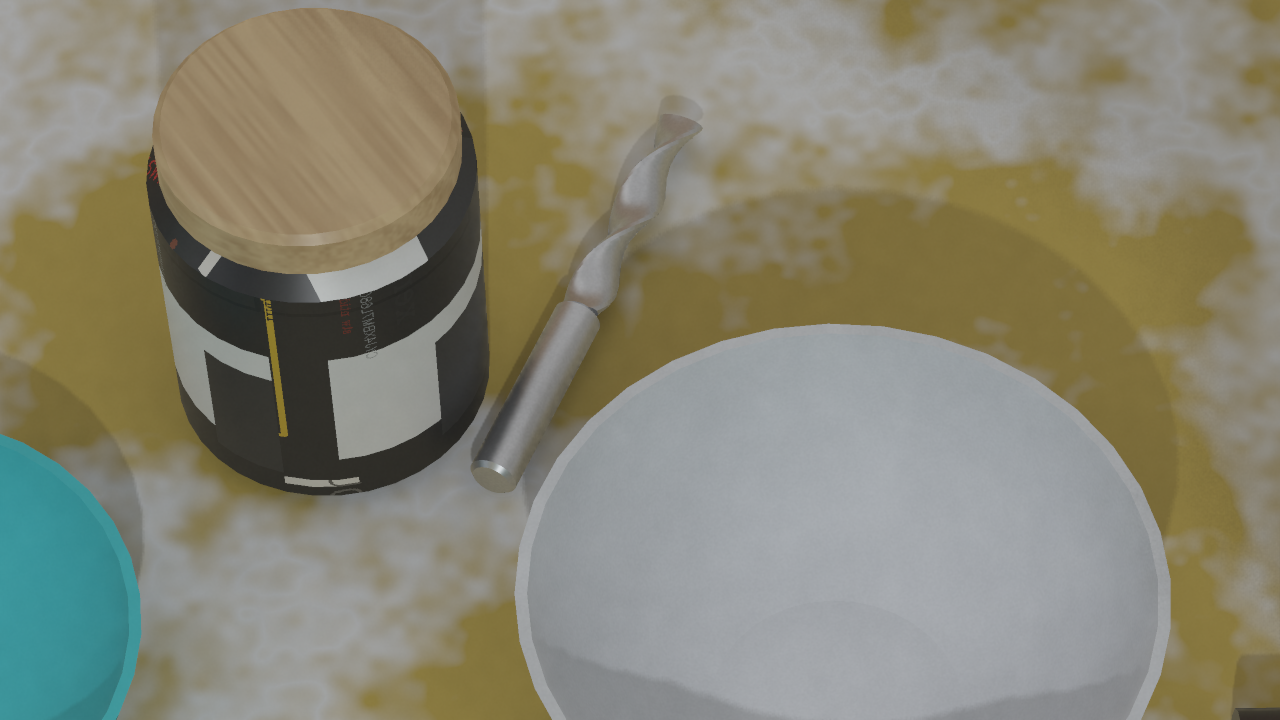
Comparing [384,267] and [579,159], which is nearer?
[384,267]

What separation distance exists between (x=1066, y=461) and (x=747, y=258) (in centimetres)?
13.4

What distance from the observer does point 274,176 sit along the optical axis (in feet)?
3.477

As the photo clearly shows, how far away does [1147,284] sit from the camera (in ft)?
3.849

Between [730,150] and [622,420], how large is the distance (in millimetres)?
143

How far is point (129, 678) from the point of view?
106.2 centimetres

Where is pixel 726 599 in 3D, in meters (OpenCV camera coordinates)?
(0.022, 0.060, 1.108)

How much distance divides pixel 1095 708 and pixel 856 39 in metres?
0.244

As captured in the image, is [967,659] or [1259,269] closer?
[967,659]

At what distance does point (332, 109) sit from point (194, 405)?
0.100 meters

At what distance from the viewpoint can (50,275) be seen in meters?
1.179

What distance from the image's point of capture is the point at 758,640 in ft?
3.620

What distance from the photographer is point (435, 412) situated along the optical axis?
3.670ft

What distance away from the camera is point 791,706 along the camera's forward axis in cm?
109.2

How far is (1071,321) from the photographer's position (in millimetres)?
1166

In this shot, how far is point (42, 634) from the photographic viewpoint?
3.618 ft

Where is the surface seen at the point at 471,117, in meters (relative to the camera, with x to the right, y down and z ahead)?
(-0.046, -0.067, 1.210)

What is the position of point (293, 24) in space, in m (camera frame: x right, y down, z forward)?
(-0.086, -0.083, 1.088)

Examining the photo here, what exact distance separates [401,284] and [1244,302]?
0.791 ft

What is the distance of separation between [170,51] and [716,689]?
260 mm
